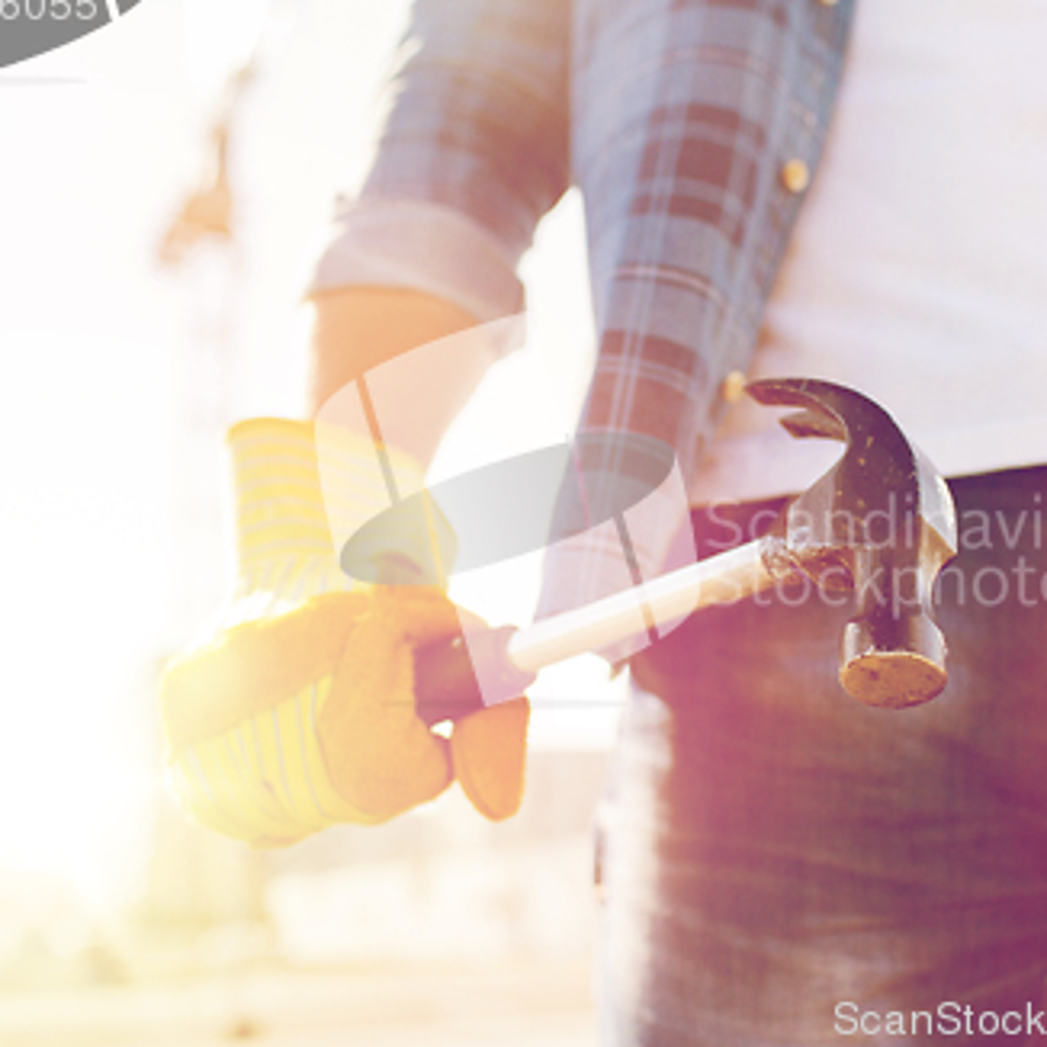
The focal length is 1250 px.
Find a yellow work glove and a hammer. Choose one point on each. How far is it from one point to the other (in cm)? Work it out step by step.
Yellow work glove: at (325, 659), depth ≈ 52.6 cm
Hammer: at (807, 541), depth ≈ 48.7 cm
Offset in the image plane ≈ 20.5 cm
Depth offset = 52.6 − 48.7 = 3.9 cm
Distance = √(offset in the image plane² + depth offset²) = √(20.5² + 3.9²) = 20.9 cm
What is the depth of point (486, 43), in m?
0.728
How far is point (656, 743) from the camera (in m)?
0.599
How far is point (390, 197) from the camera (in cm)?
68.1
